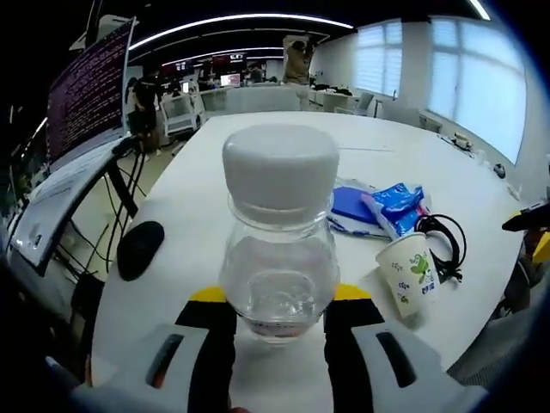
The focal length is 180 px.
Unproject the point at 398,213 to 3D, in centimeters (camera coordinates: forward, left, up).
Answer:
(23.0, -17.6, -1.3)

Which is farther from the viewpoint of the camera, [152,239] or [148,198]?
[148,198]

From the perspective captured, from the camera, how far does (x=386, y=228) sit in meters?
0.221

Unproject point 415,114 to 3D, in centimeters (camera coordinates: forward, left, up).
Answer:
(122.5, -130.7, 88.2)

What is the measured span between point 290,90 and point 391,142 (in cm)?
72.4

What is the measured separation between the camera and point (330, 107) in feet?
9.569

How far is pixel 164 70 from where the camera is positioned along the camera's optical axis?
6.850 feet

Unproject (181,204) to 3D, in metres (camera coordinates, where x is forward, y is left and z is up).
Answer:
(0.300, 0.181, 0.002)

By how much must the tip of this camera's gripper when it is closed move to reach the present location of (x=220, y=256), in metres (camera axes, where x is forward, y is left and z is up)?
(0.094, 0.074, -0.015)

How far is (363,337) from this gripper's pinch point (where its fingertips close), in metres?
0.083

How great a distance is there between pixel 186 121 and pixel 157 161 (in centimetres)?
76.4

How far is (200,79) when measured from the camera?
2.559 metres

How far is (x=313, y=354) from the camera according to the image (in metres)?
0.127

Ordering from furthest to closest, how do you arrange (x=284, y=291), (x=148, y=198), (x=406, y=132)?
(x=406, y=132) → (x=148, y=198) → (x=284, y=291)

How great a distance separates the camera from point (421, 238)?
153 mm

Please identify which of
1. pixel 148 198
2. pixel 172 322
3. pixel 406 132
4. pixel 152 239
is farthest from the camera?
pixel 406 132

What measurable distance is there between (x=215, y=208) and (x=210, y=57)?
358.1 cm

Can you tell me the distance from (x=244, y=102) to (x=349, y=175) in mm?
883

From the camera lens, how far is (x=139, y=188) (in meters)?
1.683

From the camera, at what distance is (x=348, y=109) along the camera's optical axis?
9.228 ft

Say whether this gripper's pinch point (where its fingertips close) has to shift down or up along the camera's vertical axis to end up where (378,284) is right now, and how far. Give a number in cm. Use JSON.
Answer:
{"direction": "down", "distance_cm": 4.5}

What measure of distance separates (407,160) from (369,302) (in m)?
0.586

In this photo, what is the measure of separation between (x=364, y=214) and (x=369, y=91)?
4129 millimetres

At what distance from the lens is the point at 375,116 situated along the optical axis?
2632 millimetres

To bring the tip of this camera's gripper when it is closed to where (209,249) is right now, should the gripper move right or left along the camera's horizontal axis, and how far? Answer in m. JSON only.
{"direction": "left", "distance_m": 0.093}

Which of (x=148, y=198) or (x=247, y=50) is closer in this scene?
(x=148, y=198)

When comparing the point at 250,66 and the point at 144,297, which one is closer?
the point at 144,297
